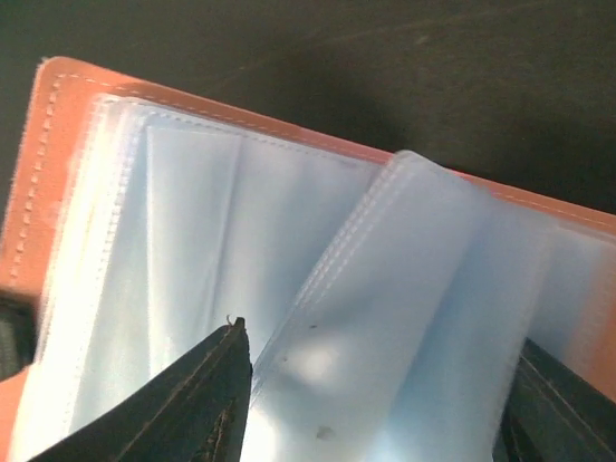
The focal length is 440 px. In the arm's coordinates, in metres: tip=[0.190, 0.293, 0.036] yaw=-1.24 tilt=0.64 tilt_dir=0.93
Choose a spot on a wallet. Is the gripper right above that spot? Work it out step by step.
Wallet: at (172, 211)
Spot straight below the gripper: (365, 347)
Gap right in the image ~ -0.041 m
Gap up in the image ~ 0.030 m
Image right, in the arm's axes = (cos(yaw), sin(yaw)) = (cos(-1.24), sin(-1.24)) = (0.325, -0.946)
Image up, in the arm's axes = (-sin(yaw), cos(yaw)) = (0.946, 0.325)
Move = gap right * image right + gap up * image up = -0.041 * (0.325, -0.946) + 0.030 * (0.946, 0.325) = (0.015, 0.049) m
Goal = tip + move = (0.190, 0.293) + (0.015, 0.049) = (0.205, 0.342) m
Length of the move = sqrt(0.015**2 + 0.049**2) = 0.051 m
Lined up (within 0.02 m)? 0.051 >= 0.02, so no
